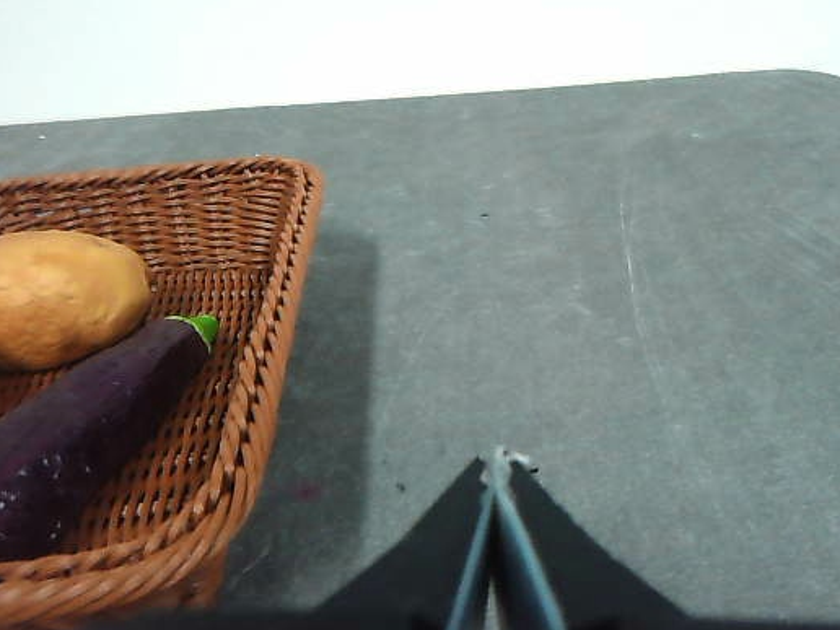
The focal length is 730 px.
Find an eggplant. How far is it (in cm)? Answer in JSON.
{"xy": [43, 459], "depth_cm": 24.5}
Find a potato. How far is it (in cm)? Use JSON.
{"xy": [57, 293], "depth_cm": 31.6}
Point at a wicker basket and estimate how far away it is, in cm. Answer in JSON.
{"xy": [223, 231], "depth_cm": 41.4}
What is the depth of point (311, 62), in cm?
68.6
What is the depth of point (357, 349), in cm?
37.4
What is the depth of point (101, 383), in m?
0.282
